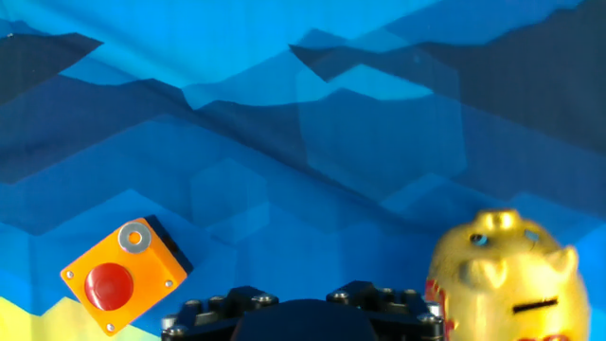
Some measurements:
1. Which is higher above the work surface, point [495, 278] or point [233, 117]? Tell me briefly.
It's point [495, 278].
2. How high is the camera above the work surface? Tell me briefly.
The camera is at 17.2 inches.
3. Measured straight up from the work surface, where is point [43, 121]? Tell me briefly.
It's 0.0 inches up.
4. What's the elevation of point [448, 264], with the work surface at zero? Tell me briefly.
It's 3.0 inches up.
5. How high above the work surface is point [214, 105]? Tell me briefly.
It's 0.7 inches up.
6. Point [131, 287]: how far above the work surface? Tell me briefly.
It's 2.9 inches up.
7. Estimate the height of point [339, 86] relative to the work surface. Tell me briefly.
It's 0.0 inches up.
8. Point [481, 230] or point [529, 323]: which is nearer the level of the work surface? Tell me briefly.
It's point [481, 230].
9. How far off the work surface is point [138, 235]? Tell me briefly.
It's 2.4 inches up.
